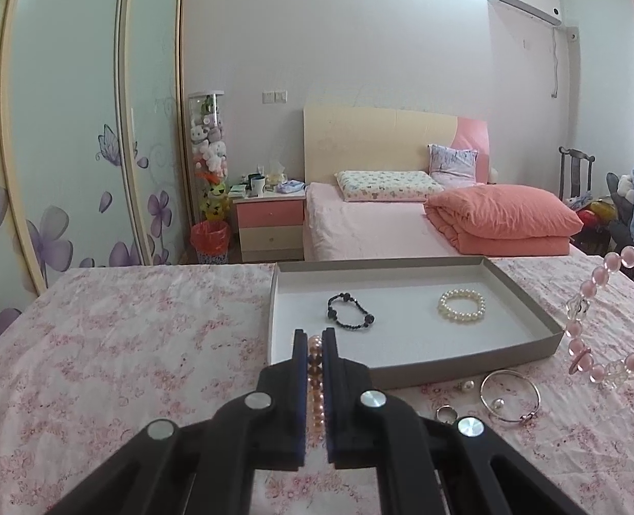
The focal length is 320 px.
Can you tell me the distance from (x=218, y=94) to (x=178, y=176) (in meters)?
0.636

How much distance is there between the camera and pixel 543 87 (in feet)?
6.684

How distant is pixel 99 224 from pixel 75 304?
0.935 m

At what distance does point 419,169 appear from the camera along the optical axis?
7.284ft

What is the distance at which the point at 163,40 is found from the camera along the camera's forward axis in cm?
147.6

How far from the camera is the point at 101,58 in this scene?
93.0 cm

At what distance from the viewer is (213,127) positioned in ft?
6.177

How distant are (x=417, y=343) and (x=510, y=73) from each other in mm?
2836

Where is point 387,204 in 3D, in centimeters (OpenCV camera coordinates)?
(41.6, -31.5, 181.5)

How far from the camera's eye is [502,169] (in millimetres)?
2350

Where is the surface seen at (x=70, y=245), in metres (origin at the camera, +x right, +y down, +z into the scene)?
(-0.897, -0.048, 0.891)

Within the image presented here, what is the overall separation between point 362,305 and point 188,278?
26.5 cm

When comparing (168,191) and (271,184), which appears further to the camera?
(271,184)

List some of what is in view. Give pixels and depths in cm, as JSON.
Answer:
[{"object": "grey tray", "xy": [528, 299], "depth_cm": 34.0}, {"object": "floral bedsheet", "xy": [111, 363], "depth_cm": 28.2}]

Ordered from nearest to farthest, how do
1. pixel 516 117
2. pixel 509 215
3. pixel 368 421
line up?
pixel 368 421 < pixel 509 215 < pixel 516 117

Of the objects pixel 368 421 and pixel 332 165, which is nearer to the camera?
pixel 368 421

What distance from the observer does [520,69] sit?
1973 millimetres

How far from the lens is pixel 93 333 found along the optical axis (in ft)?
1.056
